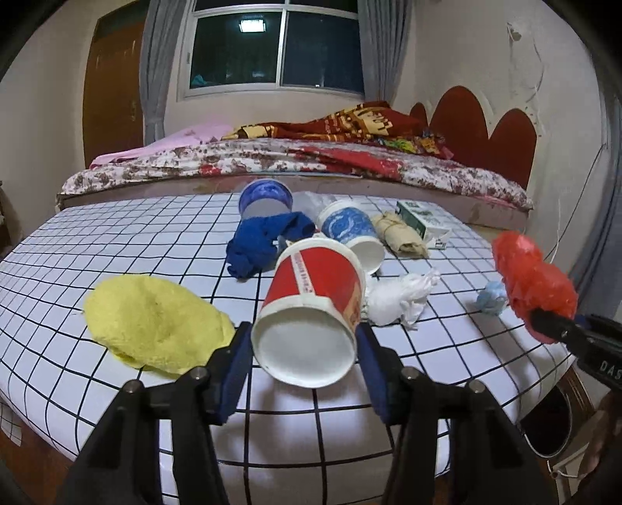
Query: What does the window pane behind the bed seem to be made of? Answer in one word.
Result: Glass
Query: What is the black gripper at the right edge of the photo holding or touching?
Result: A crumpled red plastic bag
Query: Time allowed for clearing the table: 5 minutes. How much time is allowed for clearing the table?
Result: The time allowed for clearing the table is 5 minutes.
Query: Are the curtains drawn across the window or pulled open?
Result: The curtains are pulled open to the sides of the window.
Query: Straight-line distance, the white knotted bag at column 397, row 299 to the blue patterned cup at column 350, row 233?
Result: approx 93mm
